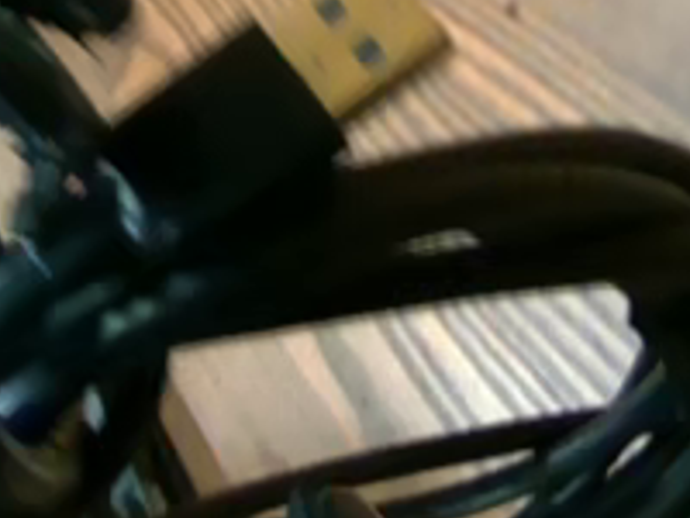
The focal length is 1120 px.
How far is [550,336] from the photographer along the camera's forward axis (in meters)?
0.32

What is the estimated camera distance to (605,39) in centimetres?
30.6

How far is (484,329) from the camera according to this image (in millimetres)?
336

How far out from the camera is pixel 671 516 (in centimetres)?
13.7

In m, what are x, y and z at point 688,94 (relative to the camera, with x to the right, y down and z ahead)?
(0.081, -0.041, 0.285)

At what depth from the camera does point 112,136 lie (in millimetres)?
96

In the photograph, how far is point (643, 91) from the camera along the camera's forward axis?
0.968ft

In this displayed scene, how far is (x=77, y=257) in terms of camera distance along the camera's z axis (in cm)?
9.7

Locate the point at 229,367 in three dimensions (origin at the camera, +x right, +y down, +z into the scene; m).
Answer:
(-0.047, 0.042, 0.450)

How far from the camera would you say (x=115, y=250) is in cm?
9.8

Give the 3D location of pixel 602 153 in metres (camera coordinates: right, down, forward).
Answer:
(0.024, -0.010, 0.112)

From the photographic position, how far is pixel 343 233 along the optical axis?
4.08 inches
